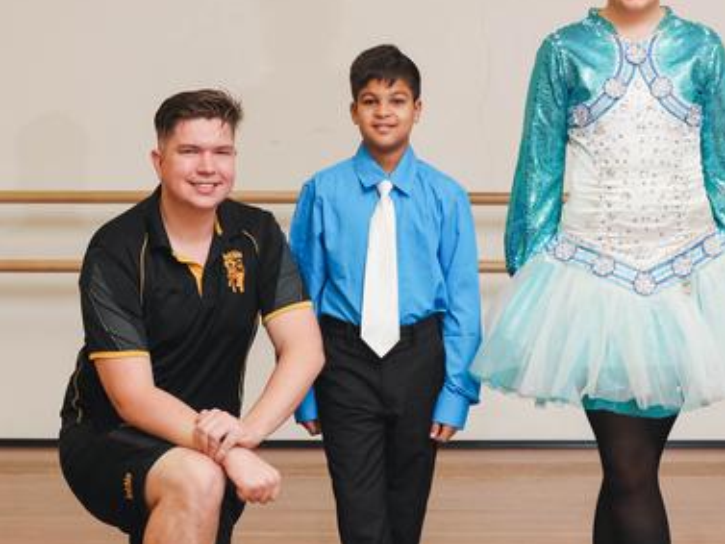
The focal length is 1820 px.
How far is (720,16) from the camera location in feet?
19.1

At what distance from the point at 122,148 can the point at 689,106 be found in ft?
10.7

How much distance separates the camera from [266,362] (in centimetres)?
591

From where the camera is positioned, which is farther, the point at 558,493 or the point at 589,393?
the point at 558,493

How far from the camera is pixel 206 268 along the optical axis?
2878 mm

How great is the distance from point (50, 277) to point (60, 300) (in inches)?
3.2

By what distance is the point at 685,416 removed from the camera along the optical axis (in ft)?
19.2

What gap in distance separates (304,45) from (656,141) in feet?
10.1

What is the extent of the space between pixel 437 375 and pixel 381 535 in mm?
275

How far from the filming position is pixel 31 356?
5.94 meters

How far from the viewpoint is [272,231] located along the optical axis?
9.68ft

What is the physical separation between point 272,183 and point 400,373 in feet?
9.84

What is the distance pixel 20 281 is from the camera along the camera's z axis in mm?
5938

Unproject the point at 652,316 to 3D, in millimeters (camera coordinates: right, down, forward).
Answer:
(452, 69, 2820)

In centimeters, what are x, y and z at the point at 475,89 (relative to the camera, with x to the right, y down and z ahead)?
(37, -59, 586)

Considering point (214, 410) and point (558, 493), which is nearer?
point (214, 410)

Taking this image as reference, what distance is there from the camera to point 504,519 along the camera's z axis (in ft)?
14.9

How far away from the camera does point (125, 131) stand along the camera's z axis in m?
5.89

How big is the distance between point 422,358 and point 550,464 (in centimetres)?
271

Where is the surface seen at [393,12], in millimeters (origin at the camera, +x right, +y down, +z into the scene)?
(99, -830, 5841)
